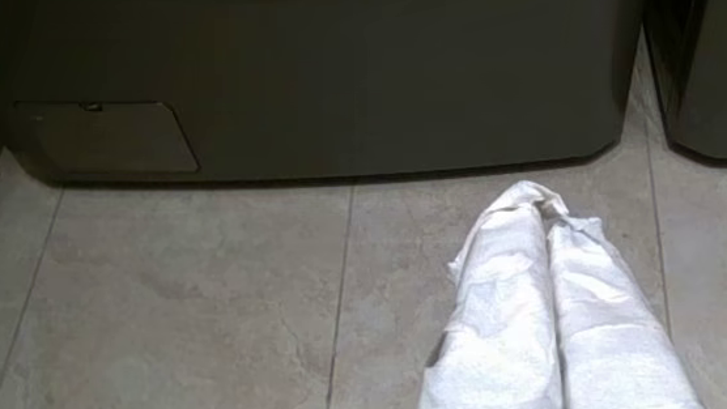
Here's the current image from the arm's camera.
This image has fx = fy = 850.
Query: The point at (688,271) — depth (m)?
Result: Approximately 0.859 m.
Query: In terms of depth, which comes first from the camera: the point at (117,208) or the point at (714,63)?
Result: The point at (714,63) is closer.
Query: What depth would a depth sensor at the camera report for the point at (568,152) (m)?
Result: Close to 0.936 m.
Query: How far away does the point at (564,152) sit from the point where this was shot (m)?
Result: 0.936 m, roughly.
